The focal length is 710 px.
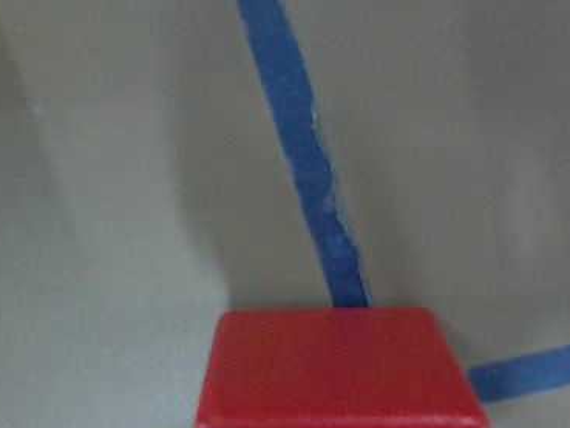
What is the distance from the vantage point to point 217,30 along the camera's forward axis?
5.99 inches

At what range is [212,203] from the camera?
0.533ft

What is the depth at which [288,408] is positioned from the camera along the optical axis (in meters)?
0.121

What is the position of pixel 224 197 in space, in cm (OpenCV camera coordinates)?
(-1.4, -0.4, 16.2)

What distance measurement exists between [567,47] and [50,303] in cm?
13.1

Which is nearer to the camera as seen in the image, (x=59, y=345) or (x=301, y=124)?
(x=301, y=124)

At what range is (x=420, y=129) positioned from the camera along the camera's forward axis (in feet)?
0.502

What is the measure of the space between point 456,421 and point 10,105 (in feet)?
0.381

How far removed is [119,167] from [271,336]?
5.2cm

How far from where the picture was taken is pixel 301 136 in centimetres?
15.6

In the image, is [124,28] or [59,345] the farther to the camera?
[59,345]

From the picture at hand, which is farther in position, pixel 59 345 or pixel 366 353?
pixel 59 345

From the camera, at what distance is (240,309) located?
0.554 ft

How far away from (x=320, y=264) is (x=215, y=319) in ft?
0.095

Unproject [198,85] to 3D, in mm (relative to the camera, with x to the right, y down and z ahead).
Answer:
(-19, -28, 156)

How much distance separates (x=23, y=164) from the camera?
16.5cm

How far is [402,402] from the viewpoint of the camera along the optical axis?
12.3 centimetres

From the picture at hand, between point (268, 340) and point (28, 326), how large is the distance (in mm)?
67

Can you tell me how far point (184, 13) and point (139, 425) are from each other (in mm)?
102

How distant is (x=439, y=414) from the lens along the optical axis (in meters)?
0.120

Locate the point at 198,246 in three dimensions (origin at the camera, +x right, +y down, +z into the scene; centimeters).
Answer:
(-2.0, 0.8, 16.6)
